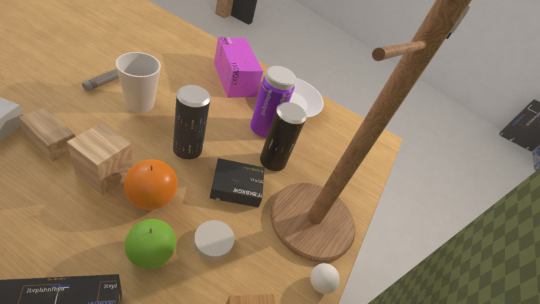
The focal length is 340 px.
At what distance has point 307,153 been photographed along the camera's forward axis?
71.2cm

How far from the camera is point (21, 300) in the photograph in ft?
1.181

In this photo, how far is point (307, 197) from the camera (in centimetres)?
61.5

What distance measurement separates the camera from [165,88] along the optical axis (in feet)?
2.417

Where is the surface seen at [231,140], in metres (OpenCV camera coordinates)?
(-0.077, -0.022, 0.682)

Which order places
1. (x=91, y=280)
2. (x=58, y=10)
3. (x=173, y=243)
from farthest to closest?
(x=58, y=10)
(x=173, y=243)
(x=91, y=280)

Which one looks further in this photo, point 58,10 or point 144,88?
point 58,10

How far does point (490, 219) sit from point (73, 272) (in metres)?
0.846

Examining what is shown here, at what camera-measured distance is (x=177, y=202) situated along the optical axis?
557 millimetres

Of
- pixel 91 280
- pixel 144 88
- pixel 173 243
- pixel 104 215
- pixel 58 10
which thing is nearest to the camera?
pixel 91 280

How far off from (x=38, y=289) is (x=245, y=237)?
0.275 metres

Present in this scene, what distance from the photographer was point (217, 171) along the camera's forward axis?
23.07 inches

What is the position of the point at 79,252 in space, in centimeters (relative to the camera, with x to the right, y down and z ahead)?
(-26.0, 13.7, 46.8)

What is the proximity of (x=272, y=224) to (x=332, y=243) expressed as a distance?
10.4 cm

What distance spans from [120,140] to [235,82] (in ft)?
0.989

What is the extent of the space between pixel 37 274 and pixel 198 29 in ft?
2.315

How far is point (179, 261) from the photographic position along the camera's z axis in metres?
0.494

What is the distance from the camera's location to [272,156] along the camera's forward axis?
0.622 m

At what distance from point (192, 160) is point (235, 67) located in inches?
9.00

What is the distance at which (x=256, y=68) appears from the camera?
74.5 centimetres

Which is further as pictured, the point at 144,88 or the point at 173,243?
the point at 144,88

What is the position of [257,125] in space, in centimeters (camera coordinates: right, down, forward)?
(-2.6, -5.3, 69.0)
